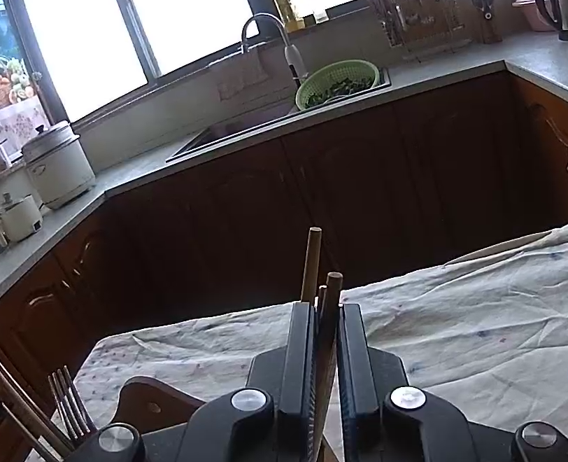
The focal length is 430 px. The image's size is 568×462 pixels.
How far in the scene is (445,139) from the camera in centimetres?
117.6

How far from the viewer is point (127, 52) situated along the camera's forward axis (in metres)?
1.996

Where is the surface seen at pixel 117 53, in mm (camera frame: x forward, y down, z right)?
(2006, -909, -893)

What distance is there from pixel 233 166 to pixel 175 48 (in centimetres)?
99.7

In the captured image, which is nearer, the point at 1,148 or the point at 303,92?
the point at 303,92

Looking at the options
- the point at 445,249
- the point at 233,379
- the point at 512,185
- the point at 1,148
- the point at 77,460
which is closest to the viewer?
the point at 77,460

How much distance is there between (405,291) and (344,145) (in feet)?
2.853

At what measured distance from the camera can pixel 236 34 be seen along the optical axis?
187.2 cm

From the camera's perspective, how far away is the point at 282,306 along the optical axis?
51.3 centimetres

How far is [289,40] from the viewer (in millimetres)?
1552

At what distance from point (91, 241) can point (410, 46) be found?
132.9 cm

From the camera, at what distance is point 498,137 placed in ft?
3.707

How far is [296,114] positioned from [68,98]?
5.186 feet

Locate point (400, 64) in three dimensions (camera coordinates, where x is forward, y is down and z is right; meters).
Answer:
(1.472, -0.614, 0.426)

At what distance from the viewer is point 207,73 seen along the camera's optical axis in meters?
1.794

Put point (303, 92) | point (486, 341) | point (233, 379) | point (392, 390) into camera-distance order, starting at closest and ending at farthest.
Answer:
point (392, 390) < point (486, 341) < point (233, 379) < point (303, 92)

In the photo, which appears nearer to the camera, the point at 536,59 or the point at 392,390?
the point at 392,390

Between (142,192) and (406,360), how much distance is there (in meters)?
1.280

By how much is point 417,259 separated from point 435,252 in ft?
0.207

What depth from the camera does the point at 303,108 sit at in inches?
57.60

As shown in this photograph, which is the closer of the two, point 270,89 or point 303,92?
point 303,92

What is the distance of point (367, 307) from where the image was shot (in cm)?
44.8

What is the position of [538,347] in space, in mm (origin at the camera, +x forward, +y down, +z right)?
(308, 102, 211)
